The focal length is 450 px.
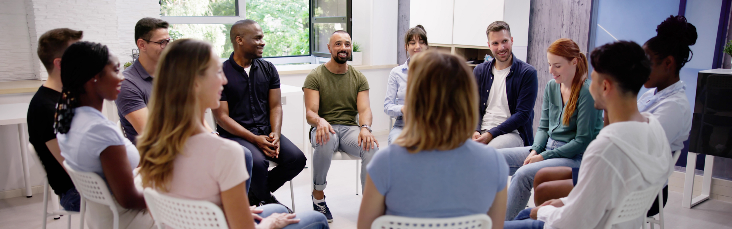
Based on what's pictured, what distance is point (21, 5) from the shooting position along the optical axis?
3.36 metres

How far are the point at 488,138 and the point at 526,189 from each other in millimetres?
512

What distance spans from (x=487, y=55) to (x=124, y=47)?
9.78 ft

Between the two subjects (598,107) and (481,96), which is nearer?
(598,107)

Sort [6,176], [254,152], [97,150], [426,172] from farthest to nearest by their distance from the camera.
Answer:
1. [6,176]
2. [254,152]
3. [97,150]
4. [426,172]

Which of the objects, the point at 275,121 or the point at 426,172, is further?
the point at 275,121

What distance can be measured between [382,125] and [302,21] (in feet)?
4.99

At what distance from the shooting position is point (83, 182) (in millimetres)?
1474

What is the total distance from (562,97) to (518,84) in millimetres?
377

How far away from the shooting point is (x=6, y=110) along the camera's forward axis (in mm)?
2803

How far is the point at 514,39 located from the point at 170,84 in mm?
2972

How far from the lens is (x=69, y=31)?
1994 millimetres

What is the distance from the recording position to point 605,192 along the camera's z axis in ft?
4.34

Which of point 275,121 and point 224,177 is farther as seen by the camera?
point 275,121

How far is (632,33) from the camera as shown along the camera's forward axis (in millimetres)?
3379

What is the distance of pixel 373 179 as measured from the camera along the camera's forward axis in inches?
44.2

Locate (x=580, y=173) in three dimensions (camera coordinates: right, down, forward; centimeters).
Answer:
(65, 18, 137)

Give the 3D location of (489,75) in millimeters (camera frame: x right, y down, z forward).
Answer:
(768, -243, 2783)

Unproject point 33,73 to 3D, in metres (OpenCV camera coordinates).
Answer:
(-2.62, -0.33, 3.54)

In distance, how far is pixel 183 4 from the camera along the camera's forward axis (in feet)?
13.8

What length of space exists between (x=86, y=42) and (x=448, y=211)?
1.30 m

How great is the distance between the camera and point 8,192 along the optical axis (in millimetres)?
3133

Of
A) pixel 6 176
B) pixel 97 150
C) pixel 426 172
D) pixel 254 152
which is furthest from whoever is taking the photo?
pixel 6 176
